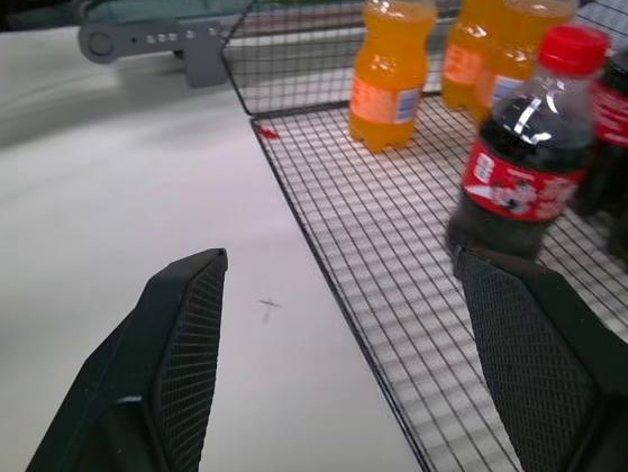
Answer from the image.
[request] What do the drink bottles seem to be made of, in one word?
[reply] Plastic
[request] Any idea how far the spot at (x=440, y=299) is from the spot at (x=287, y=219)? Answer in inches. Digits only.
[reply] 4.9
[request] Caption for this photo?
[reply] A robot gripper reaches toward bottles of dark and orange soda in a black wire basket.
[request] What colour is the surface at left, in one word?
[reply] White
